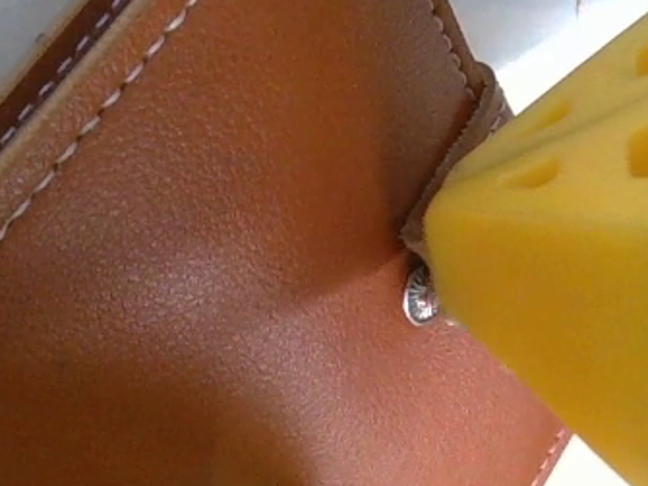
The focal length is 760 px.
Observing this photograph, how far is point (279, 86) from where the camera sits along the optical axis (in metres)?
0.076

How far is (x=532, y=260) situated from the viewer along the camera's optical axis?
70 millimetres

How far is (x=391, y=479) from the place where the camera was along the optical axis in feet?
0.333

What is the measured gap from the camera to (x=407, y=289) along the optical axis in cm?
9.6

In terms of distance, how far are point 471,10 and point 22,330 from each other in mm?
87

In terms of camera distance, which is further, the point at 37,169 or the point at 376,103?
the point at 376,103

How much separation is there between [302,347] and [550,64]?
80mm

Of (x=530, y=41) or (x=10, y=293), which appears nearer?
(x=10, y=293)

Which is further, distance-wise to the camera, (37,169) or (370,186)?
(370,186)

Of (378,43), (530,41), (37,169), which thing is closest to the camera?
(37,169)

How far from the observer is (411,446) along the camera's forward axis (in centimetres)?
10.3

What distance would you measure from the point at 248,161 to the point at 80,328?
23mm

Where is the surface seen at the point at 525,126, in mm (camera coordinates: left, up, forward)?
(-22, 13, 86)

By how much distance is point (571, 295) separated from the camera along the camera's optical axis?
67mm

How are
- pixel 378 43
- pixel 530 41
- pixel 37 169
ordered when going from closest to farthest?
1. pixel 37 169
2. pixel 378 43
3. pixel 530 41

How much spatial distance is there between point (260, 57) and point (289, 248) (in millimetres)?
20

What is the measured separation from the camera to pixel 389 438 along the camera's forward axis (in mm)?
99

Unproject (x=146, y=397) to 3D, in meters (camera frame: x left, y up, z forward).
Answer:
(0.018, -0.015, 0.074)

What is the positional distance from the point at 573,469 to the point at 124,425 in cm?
13.6

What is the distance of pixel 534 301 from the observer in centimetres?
7.3

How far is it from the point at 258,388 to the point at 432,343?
0.093 ft

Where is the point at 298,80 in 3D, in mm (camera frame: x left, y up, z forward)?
(3, 16, 77)

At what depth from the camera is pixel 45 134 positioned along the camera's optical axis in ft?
0.204
